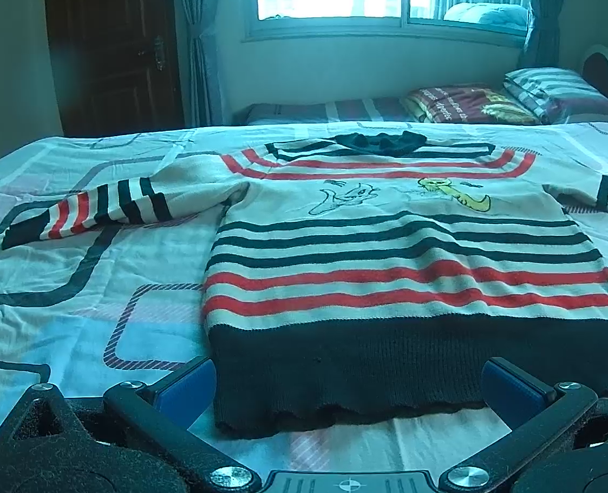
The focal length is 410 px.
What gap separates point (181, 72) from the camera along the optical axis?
2.003 metres

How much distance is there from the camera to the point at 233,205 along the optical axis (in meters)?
0.496

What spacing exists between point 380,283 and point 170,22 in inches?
83.97

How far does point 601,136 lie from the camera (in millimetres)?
710

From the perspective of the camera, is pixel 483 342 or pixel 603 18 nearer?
pixel 483 342

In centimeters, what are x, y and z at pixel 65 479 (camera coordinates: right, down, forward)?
(-4.4, 4.0, 5.3)

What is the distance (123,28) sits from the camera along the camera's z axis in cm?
187.6

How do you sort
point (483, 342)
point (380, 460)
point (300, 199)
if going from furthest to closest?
point (300, 199)
point (483, 342)
point (380, 460)

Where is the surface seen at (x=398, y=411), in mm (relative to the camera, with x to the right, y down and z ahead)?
(62, 111, 251)

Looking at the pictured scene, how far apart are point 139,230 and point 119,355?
0.216 metres

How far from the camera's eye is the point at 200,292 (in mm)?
374

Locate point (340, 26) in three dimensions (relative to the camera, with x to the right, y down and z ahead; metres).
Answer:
(0.168, -1.190, 1.940)

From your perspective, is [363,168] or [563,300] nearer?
[563,300]

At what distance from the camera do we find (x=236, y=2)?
185.1cm

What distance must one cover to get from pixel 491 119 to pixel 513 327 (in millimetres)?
1427

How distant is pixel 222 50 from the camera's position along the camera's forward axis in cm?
196.6

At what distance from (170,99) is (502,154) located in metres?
1.978

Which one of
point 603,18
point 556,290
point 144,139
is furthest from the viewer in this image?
point 603,18

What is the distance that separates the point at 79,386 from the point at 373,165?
1.602 feet

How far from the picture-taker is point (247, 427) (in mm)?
242

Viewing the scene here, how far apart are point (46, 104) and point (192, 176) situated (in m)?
2.166

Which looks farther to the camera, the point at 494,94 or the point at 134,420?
the point at 494,94

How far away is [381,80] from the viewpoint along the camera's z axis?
2.070 meters
